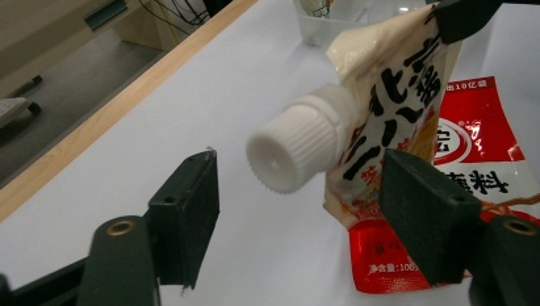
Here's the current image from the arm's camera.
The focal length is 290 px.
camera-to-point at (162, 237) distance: 71 millimeters
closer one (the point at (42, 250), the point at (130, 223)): the point at (130, 223)
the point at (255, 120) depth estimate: 354 millimeters
